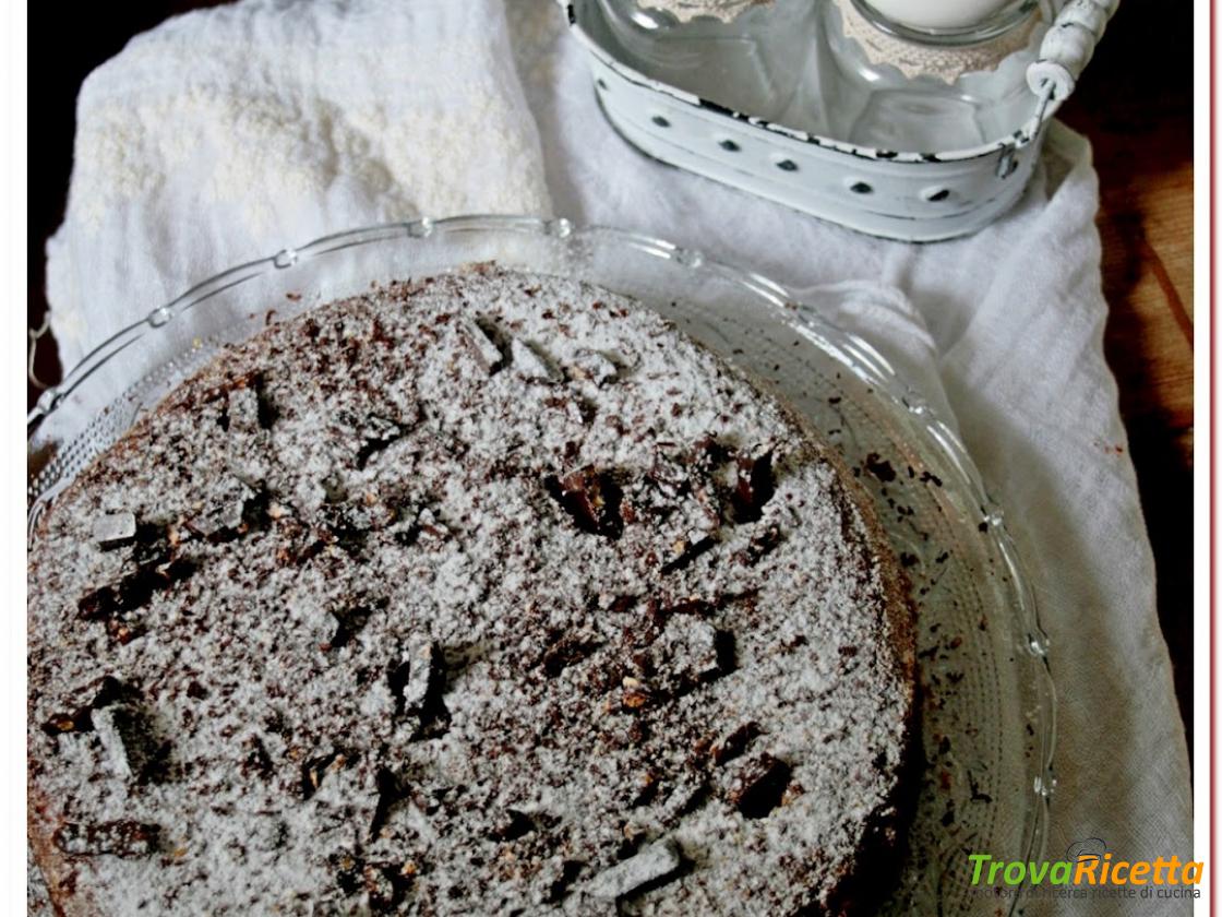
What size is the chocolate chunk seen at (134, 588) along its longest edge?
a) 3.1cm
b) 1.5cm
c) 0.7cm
a)
